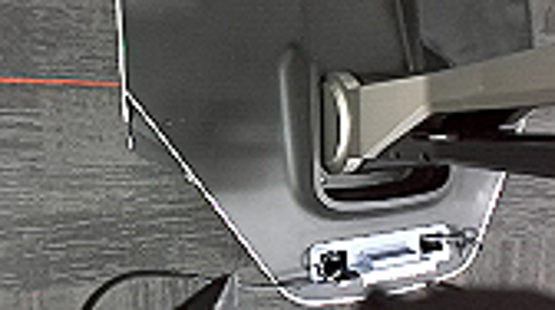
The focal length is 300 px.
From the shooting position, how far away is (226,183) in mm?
368

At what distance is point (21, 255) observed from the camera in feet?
1.987

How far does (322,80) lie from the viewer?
37.6 centimetres

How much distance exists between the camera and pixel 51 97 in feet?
1.926

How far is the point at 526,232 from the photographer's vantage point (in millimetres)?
945

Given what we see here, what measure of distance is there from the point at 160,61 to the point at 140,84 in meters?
0.036

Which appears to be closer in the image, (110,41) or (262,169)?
(262,169)

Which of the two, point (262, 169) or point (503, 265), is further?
point (503, 265)

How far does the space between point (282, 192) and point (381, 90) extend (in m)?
0.169

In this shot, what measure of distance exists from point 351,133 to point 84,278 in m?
0.645

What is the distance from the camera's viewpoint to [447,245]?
0.441 m

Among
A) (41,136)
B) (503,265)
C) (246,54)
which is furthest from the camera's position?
(503,265)

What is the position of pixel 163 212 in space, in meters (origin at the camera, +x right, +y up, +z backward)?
(-0.246, -0.111, -0.662)

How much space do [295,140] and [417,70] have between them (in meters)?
0.228

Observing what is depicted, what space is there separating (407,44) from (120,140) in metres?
0.574

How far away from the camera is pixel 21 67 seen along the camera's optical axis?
572 millimetres

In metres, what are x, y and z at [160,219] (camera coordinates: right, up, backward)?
(-0.254, -0.126, -0.662)

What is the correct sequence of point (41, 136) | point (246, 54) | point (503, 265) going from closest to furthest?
point (246, 54), point (41, 136), point (503, 265)

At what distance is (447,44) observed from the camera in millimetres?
450

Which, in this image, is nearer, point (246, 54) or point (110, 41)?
point (246, 54)

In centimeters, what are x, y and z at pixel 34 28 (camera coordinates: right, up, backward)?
(-45.9, 26.1, -56.4)

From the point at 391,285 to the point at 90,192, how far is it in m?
0.601

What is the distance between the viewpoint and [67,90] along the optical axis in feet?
1.945
